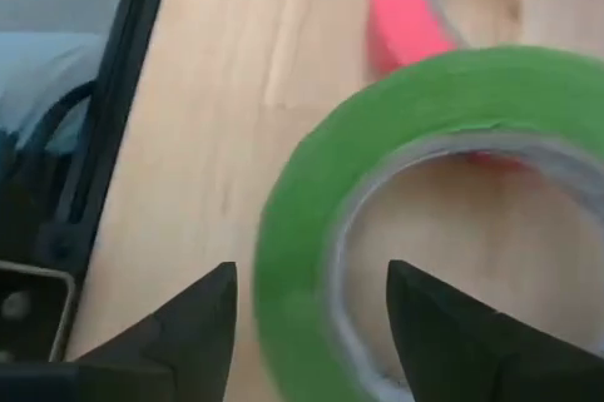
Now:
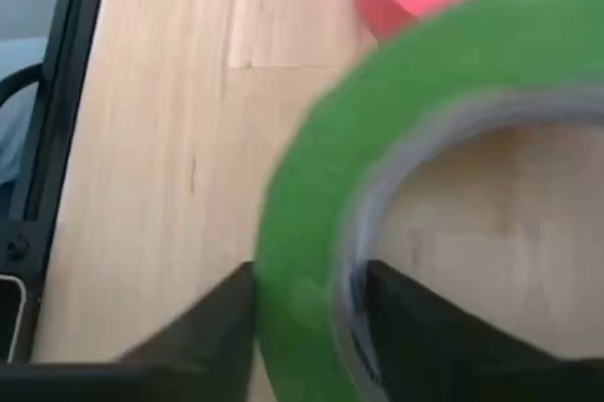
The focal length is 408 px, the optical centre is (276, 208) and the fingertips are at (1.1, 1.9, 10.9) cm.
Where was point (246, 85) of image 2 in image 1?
[278, 122]
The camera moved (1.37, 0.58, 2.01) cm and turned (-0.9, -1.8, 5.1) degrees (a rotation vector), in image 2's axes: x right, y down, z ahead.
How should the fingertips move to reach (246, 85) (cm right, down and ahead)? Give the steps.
Same point in image 1: (278, 122)
Lens distortion: small
Without the rotation = (278, 122) rotated by (0.9, 1.8, -5.1) degrees = (283, 115)
Disparity in x = 283 − 246 = 37 px
Pixels from centre = 283 − 276 = 7 px
Depth = (focal length × move right − pixels from centre × move ahead) ÷ disparity = (408 × 1.37 − 7 × 2.01) ÷ 37 = (558.96 − 14.07) ÷ 37 = 544.89 ÷ 37 = 14.7 cm
Right of the camera = (x − centre x) × depth ÷ focal length = (246 − 276) × 14.7 ÷ 408 = -1.1 cm
Down from the camera = (y − centre y) × depth ÷ focal length = (85 − 208) × 14.7 ÷ 408 = -4.4 cm
From the fingertips = (right, down, depth) − fingertips = (-1.1, -4.4, 14.7) − (1.1, 1.9, 10.9) = (-2.2, -6.3, 3.8) cm
Is that point where the fingertips would close? no
